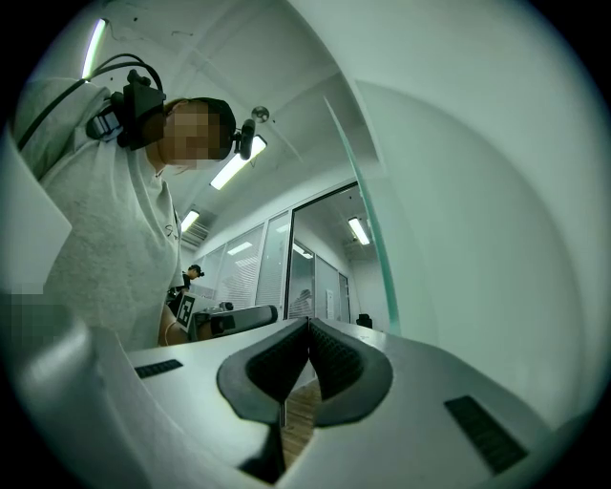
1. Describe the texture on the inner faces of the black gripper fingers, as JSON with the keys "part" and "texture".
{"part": "inner faces of the gripper fingers", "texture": "ridged"}
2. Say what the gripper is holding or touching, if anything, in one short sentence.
The gripper isn't holding anything.
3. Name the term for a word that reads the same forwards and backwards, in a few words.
A palindrome
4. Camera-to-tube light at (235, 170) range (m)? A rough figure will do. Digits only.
1.7
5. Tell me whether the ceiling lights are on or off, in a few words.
They are on.
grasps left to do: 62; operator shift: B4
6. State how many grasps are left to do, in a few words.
62 grasps
